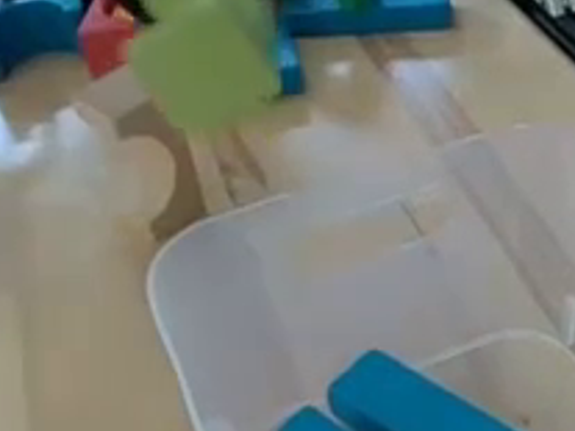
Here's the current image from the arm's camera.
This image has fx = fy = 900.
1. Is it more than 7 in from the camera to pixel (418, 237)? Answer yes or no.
Yes
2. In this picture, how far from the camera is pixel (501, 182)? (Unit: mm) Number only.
388
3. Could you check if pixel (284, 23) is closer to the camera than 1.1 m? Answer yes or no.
Yes
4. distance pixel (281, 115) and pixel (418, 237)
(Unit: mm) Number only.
117
